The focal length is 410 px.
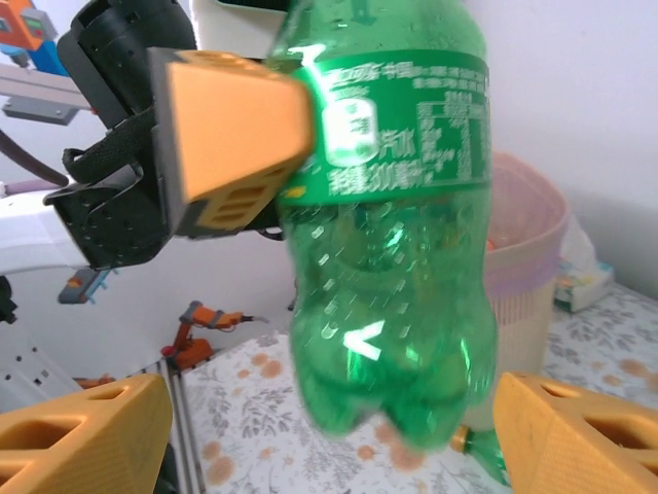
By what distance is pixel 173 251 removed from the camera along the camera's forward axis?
739 mm

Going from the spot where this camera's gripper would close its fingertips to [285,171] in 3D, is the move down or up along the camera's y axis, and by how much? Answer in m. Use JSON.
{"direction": "up", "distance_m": 0.052}

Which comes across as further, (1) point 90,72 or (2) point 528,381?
(1) point 90,72

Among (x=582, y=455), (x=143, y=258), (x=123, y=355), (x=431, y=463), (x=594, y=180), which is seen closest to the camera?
(x=582, y=455)

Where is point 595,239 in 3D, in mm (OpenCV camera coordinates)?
(480, -12, 726)

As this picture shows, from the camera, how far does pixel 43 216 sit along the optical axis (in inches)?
9.85

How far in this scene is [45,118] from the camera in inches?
23.05

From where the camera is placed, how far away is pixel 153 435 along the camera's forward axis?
0.086 meters

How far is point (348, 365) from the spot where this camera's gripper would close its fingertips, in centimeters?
1.0

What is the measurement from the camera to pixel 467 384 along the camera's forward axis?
0.326 feet

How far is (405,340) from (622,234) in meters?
0.748

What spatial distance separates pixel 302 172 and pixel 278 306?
2.683 feet

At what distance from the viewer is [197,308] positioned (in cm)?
80.8

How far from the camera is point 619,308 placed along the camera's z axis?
63.3 centimetres

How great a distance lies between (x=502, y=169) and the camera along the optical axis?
1.683 feet

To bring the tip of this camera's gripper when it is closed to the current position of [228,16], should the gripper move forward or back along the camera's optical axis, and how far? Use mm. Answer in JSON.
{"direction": "forward", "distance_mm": 73}

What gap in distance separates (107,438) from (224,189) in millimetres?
58

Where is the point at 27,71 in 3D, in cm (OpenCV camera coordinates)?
(-42.0, -24.2, 55.7)

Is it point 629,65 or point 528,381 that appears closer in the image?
point 528,381

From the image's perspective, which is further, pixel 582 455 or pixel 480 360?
pixel 480 360

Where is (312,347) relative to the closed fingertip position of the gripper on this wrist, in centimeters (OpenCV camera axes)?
(-0.5, -0.7, 1.4)

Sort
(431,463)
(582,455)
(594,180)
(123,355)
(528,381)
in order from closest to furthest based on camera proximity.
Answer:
1. (582,455)
2. (528,381)
3. (431,463)
4. (594,180)
5. (123,355)

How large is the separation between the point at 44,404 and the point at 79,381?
2.729 ft

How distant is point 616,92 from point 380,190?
682 millimetres

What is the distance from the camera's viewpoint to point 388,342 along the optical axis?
97 millimetres

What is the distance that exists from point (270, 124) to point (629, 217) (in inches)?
29.56

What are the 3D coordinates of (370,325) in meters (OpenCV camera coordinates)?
(0.010, 0.019, 0.099)
